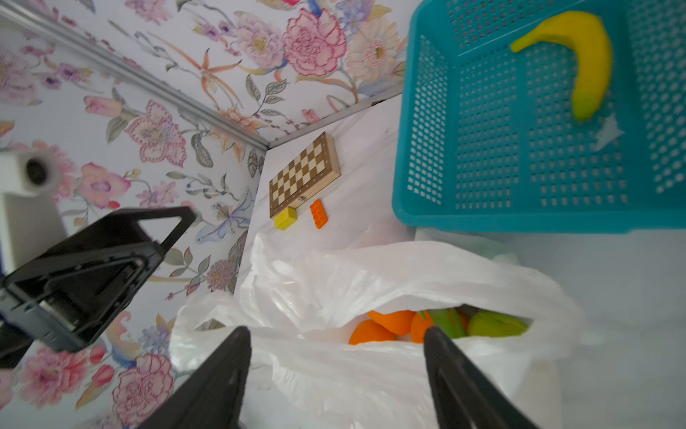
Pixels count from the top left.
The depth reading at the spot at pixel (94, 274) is 0.18 m.
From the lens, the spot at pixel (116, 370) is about 0.60 m away.
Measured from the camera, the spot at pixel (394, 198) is 0.32 m away.
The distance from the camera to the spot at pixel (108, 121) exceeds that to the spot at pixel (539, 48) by 0.27 m.
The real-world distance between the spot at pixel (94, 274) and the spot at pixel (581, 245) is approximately 0.46 m.
